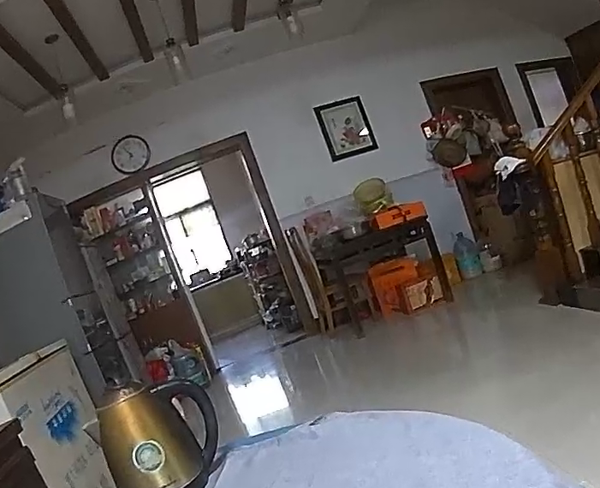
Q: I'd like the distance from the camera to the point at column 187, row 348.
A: 4.5 m.
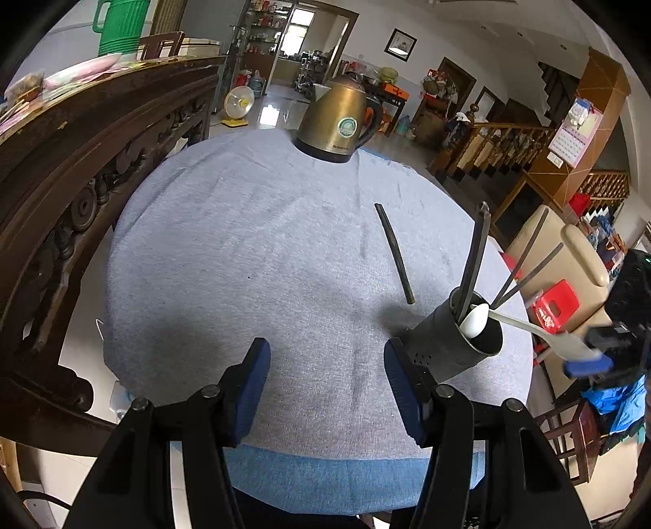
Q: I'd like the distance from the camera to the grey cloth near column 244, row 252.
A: 0.3 m.
